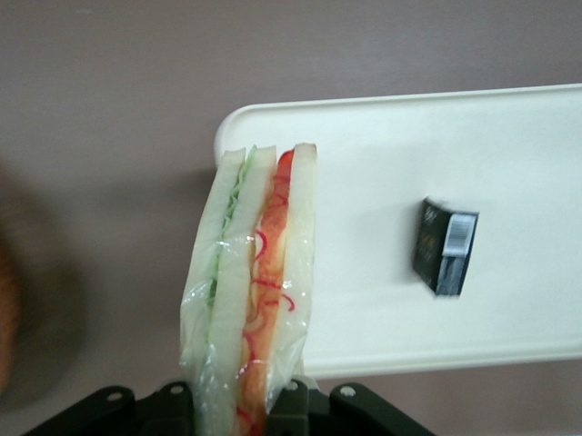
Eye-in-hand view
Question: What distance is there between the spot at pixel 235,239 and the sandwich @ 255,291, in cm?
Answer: approximately 2.3 cm

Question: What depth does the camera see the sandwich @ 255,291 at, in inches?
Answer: approximately 4.8 in

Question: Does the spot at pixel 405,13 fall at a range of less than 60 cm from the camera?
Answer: yes

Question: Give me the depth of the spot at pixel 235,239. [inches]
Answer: approximately 5.3 in

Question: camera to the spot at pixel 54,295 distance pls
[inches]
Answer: approximately 13.3 in

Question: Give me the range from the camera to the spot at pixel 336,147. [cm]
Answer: approximately 30.7 cm

